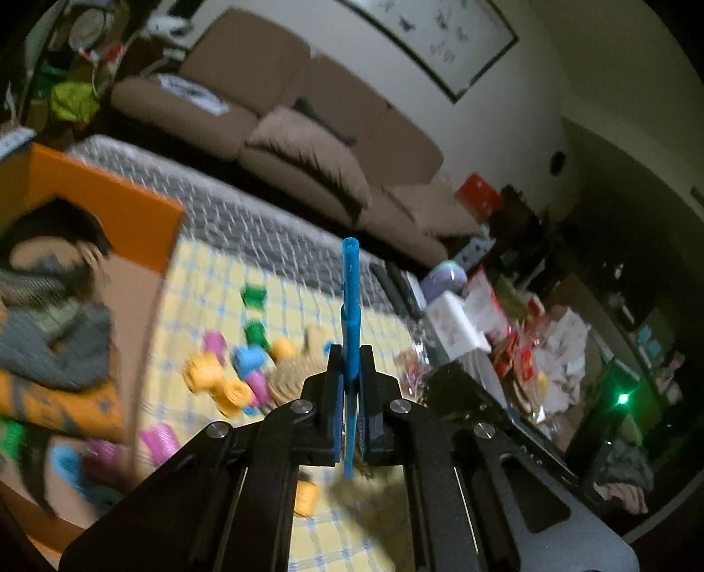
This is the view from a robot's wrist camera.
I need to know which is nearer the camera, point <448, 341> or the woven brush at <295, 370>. the woven brush at <295, 370>
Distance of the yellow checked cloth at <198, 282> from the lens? about 29.2 centimetres
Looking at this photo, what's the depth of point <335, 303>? about 46.0 centimetres
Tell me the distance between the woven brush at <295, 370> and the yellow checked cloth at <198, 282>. about 15.8 centimetres
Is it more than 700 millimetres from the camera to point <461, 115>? yes
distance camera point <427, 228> about 144.6 centimetres
